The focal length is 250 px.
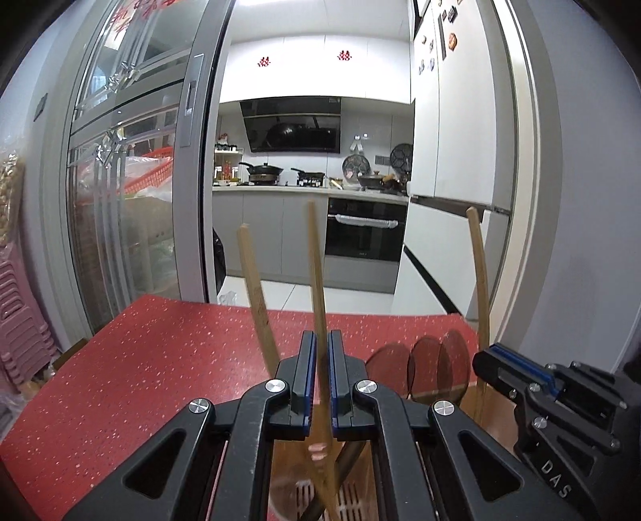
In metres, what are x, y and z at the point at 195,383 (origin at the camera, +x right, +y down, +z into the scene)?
(-0.173, 0.148, 0.279)

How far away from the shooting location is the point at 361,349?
39.1 cm

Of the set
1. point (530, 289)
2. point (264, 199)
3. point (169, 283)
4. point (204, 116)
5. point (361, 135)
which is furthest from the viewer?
point (361, 135)

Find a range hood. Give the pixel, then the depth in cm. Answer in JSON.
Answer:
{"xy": [293, 124], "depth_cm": 202.3}

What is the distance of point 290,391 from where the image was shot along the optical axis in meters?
0.079

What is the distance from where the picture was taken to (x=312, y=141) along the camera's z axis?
2.078 meters

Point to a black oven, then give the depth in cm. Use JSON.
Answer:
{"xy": [365, 237], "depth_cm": 184.1}

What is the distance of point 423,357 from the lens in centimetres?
13.2

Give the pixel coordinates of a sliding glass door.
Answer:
[132, 160]

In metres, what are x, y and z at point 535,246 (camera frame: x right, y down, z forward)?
(0.375, -0.049, 0.315)

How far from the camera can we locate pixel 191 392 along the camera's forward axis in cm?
26.3

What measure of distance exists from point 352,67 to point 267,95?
0.741 metres

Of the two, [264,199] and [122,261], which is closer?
[122,261]

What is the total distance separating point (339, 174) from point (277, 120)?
2.658 ft

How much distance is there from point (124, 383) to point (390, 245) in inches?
72.07

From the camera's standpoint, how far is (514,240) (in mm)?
361

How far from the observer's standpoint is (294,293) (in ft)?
6.171

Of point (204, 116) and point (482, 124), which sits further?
point (482, 124)

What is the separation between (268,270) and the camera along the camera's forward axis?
202.3 centimetres

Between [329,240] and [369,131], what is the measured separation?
114.3 cm
